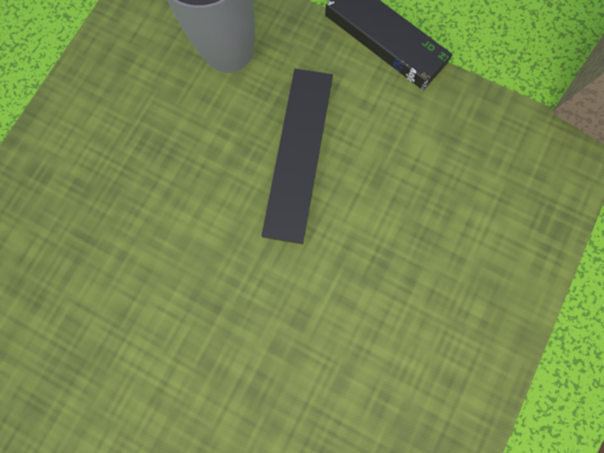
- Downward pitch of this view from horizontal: 80 deg
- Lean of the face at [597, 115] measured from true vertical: 0 deg
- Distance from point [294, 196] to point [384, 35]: 12.1 centimetres
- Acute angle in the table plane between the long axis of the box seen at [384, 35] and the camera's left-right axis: 42 deg
